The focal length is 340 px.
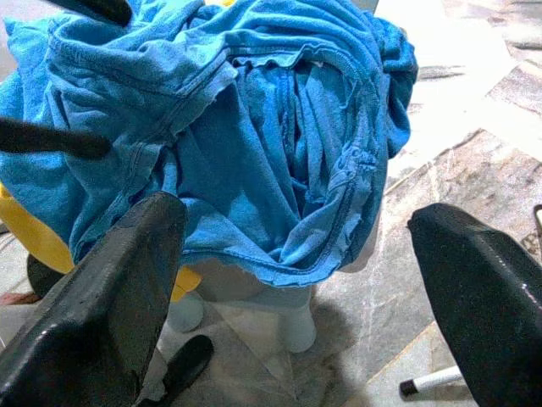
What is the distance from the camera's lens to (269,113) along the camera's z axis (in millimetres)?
239

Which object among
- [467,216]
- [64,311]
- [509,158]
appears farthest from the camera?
[509,158]

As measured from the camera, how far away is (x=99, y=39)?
0.24m

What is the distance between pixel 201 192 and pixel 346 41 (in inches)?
5.91

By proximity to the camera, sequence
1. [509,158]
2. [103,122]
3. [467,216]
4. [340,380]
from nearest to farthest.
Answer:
[467,216]
[103,122]
[340,380]
[509,158]

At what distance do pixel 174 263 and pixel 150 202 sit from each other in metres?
0.02

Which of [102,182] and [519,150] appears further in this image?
[519,150]

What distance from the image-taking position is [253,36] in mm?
243

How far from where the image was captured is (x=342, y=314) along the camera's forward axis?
0.80m

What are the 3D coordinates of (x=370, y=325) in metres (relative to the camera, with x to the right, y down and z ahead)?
(0.227, 0.282, 0.779)

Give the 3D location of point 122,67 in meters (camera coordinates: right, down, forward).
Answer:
(-0.093, -0.083, 0.215)

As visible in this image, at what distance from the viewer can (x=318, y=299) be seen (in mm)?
817

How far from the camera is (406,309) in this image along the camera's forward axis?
79.3cm

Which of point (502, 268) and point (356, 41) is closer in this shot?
point (502, 268)

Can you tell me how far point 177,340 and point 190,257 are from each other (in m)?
0.64

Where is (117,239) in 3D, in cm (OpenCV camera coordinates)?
(-3.1, 0.8, 7.1)

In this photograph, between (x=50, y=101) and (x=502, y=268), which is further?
(x=50, y=101)

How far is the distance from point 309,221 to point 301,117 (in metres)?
0.07

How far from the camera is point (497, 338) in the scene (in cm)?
6.6

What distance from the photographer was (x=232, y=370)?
0.76m

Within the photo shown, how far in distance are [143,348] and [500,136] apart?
4.110 feet

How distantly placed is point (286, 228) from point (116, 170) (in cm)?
12.3

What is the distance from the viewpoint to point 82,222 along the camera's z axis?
23.9 centimetres
